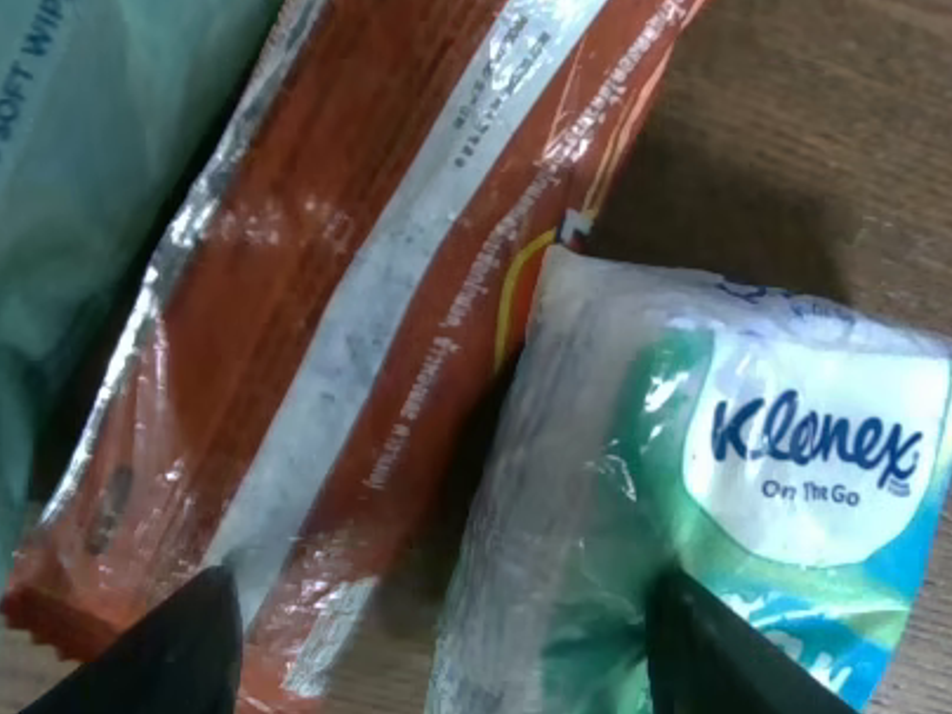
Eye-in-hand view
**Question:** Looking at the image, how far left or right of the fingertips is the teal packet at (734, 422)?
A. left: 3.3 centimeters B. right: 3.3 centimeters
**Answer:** B. right: 3.3 centimeters

